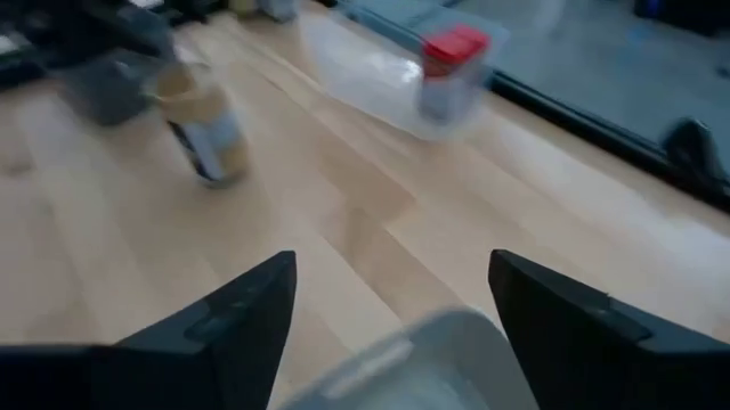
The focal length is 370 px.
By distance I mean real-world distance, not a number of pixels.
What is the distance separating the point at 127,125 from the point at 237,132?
9.32 inches

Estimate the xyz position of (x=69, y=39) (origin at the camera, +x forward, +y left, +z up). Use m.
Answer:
(0.335, 0.269, 0.151)

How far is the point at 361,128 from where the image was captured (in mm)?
443

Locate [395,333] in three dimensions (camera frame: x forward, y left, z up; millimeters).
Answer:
(290, -23, -99)

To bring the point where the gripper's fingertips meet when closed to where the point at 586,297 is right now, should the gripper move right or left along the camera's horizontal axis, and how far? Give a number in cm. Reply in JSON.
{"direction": "right", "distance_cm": 3.3}

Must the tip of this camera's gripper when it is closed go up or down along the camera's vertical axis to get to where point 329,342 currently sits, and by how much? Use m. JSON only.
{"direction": "down", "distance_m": 0.088}

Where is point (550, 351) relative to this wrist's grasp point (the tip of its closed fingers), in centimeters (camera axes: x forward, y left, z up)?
(-2.8, -3.0, -1.3)

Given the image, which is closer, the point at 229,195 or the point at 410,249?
the point at 410,249

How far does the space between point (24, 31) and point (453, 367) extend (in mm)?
431

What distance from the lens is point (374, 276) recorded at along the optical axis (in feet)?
1.057

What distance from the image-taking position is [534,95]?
0.441 metres

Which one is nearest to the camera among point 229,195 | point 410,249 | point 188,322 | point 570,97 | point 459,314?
point 188,322

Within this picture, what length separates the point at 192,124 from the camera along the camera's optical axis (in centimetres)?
31.7

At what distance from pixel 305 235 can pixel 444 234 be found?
0.130 meters

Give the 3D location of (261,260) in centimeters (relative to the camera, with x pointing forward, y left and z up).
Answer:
(34.2, 9.5, -5.0)

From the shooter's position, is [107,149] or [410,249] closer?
[410,249]

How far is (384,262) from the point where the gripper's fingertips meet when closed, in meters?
0.223

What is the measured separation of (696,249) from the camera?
313 millimetres

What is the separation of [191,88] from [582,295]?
0.351m

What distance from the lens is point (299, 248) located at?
34.5 centimetres

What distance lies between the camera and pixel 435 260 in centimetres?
32.7

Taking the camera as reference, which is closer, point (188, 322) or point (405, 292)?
point (188, 322)

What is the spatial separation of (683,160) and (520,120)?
15.6cm

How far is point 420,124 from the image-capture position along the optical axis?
1.425 ft

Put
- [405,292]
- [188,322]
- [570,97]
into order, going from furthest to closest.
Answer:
[570,97] → [405,292] → [188,322]

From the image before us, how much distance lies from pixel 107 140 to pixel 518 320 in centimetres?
53.7

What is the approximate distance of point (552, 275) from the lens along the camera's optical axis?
84 millimetres
